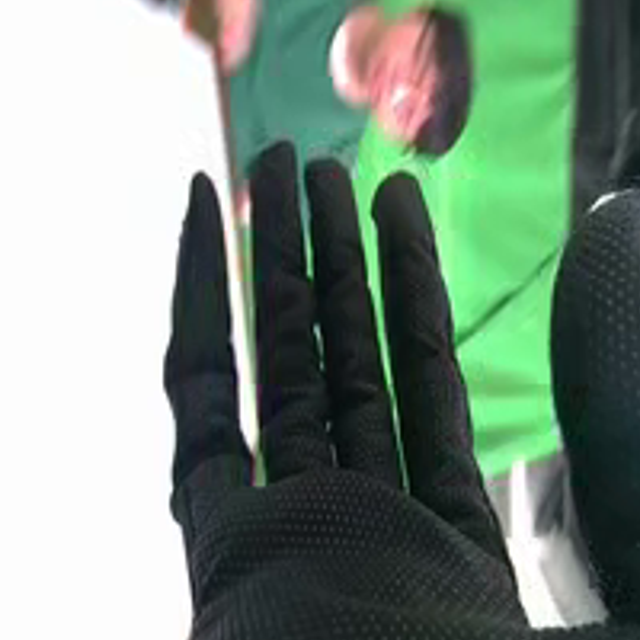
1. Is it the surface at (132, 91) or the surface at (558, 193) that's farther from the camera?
surface at (558, 193)
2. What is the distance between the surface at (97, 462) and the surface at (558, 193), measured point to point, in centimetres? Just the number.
113.4
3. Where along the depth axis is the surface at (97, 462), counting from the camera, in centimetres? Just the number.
21.3
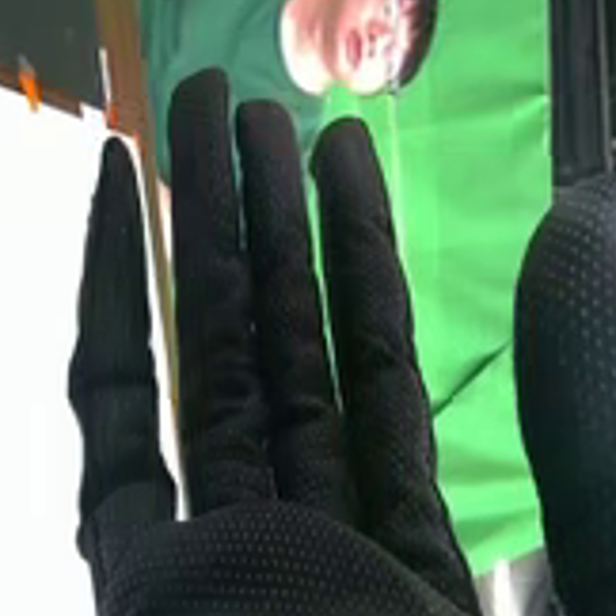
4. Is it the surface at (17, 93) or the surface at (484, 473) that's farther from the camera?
surface at (484, 473)
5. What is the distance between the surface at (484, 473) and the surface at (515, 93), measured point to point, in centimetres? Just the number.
51.5
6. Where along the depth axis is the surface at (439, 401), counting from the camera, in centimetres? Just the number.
108.0
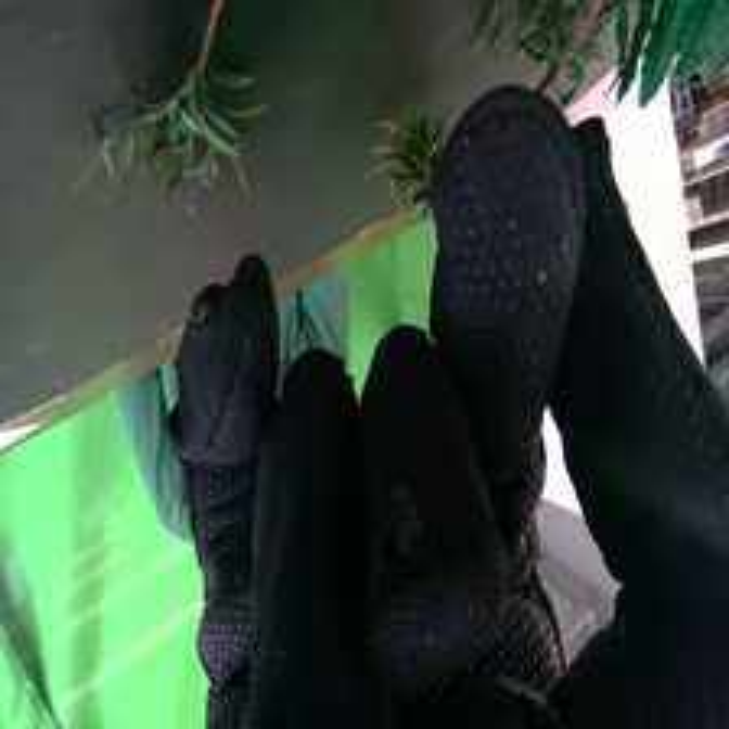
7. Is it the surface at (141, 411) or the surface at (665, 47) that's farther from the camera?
surface at (141, 411)
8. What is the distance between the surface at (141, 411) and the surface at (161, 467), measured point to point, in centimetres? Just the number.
6.8
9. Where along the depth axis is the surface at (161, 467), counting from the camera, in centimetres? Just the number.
69.1
